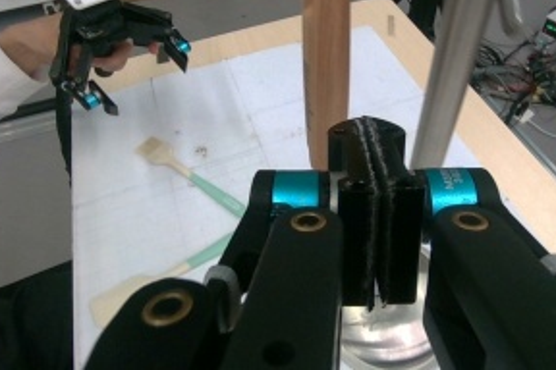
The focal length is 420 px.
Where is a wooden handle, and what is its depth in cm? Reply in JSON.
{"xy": [325, 18], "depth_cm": 13.8}
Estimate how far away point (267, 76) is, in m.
0.665
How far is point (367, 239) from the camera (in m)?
0.083
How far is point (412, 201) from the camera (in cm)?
8.2
